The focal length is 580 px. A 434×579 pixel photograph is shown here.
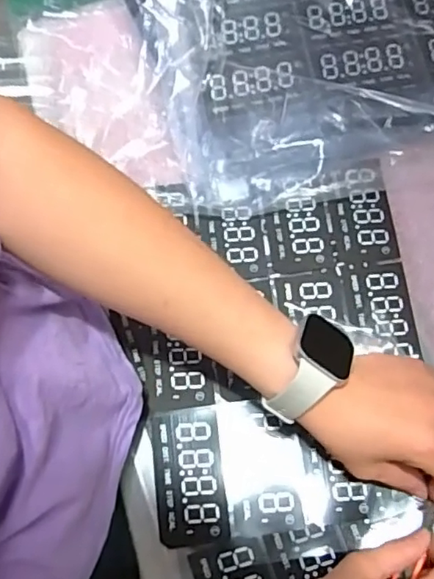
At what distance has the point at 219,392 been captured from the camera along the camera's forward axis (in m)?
0.426

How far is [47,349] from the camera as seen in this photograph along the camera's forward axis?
34.3 centimetres

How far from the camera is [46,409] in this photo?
0.323 meters

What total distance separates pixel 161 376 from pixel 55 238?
15.7 centimetres

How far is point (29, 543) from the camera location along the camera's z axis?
31.0cm

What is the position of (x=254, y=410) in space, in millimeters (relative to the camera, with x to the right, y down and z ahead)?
(28, 89, 419)

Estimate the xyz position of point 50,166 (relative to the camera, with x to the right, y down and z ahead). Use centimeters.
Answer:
(-8.1, -5.9, 30.7)

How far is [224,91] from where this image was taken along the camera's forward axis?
0.503m

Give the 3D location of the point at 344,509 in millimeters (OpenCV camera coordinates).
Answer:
(89, 155, 389)

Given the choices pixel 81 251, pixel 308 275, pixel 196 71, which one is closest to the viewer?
pixel 81 251

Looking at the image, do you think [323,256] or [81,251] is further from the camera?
[323,256]

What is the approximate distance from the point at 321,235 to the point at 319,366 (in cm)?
15.4

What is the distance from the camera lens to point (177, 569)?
0.391 m

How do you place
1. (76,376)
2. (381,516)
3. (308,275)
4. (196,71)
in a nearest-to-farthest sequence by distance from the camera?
1. (76,376)
2. (381,516)
3. (308,275)
4. (196,71)

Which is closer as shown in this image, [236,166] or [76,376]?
[76,376]

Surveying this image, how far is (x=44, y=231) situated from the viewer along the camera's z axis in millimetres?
310

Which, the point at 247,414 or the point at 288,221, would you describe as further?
the point at 288,221

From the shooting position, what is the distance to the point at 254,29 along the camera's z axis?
52.1 cm

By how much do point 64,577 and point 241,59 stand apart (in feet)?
1.352

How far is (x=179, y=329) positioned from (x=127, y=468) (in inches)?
5.37

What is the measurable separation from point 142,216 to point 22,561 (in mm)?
193

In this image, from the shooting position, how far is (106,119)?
1.484 feet

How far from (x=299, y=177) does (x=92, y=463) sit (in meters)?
0.264
